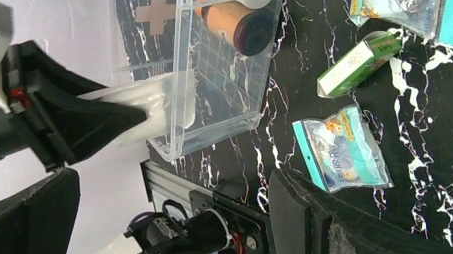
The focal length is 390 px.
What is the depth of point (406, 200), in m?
0.325
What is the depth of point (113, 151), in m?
0.832
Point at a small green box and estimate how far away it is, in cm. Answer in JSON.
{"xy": [379, 46], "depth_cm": 28.4}
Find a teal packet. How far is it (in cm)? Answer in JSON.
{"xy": [339, 147], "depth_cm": 35.4}
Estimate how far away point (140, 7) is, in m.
0.464
